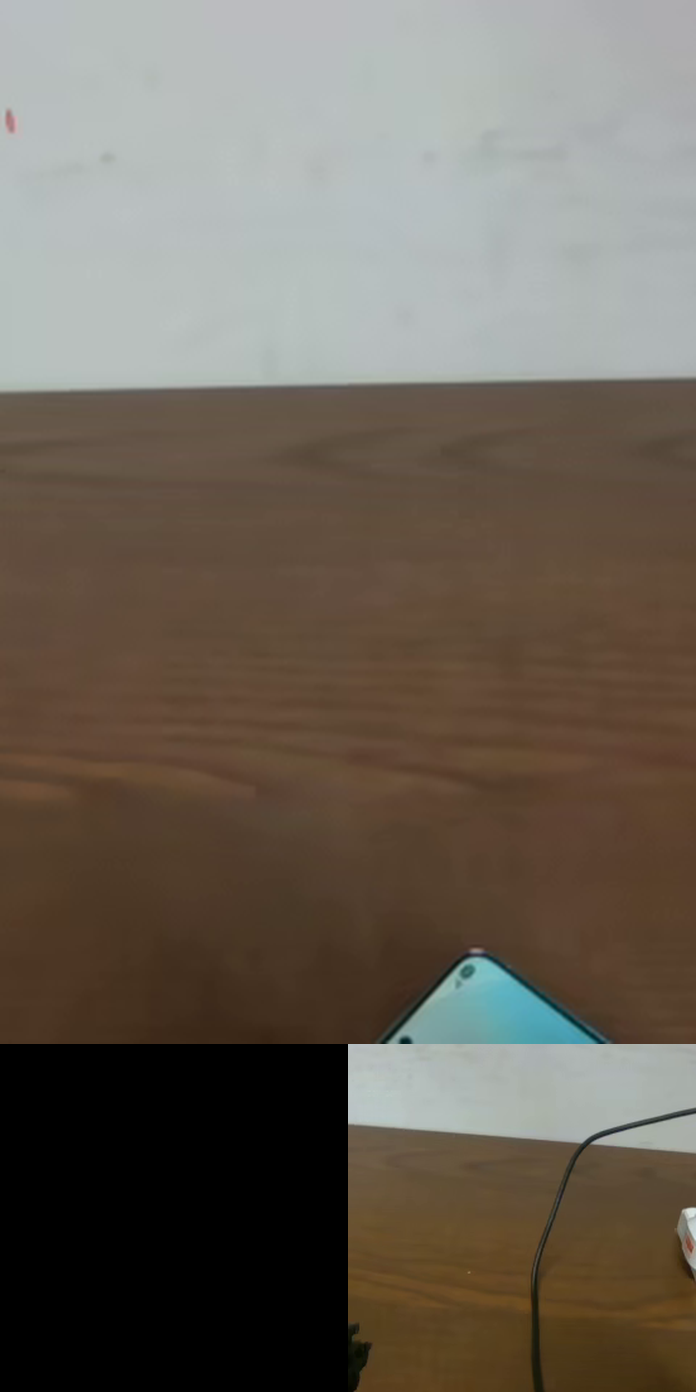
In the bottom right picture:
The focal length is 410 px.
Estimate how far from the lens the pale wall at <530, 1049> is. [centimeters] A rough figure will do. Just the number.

55

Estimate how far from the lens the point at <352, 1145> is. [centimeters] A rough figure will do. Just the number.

58

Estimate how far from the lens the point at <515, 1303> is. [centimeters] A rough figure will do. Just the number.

34

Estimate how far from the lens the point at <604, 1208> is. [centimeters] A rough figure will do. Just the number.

46

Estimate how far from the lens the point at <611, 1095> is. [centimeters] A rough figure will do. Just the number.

57

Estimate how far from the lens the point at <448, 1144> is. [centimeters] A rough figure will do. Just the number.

60

